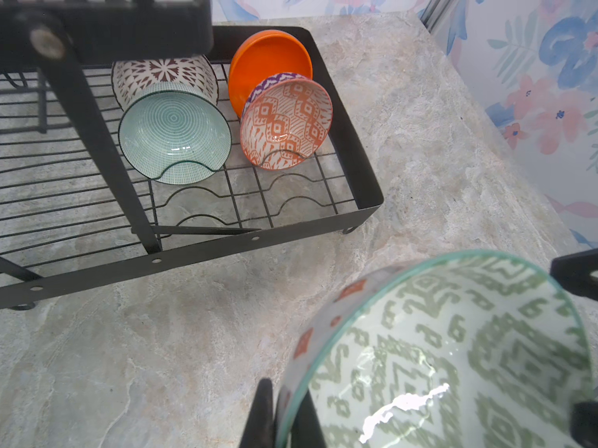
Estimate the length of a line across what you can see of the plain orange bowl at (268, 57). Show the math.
True size ~ 10.1 cm
Opposite edges: (228, 84), (303, 46)
Size in pixels = sqrt((303 - 228)**2 + (84 - 46)**2) = 84 px
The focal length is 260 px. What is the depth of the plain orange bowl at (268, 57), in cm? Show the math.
Distance = focal length * true size / size in pixels = 260 * 10.1 / 84 = 31.3 cm
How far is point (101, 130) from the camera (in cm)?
11.5
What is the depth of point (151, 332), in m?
0.28
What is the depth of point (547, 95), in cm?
47.6
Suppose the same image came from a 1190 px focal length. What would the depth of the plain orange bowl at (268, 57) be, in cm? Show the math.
Distance = focal length * true size / size in pixels = 1190 * 10.1 / 84 = 143.1 cm
